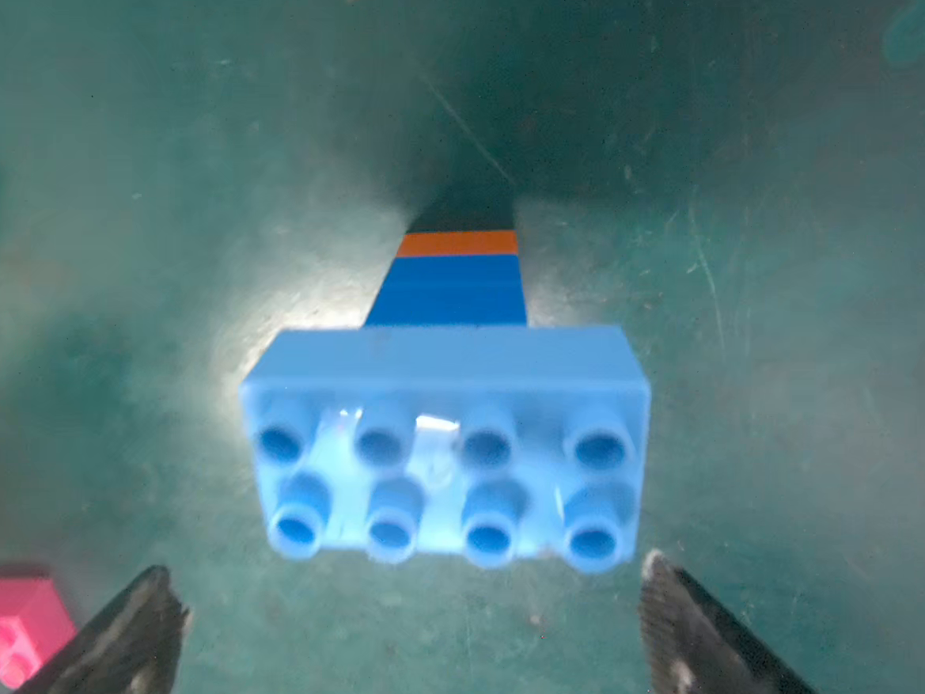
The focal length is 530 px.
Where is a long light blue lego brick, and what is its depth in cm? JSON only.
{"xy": [461, 441], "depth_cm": 8.2}
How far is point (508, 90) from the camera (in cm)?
14.1
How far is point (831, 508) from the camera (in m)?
0.168
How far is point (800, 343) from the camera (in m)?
0.152
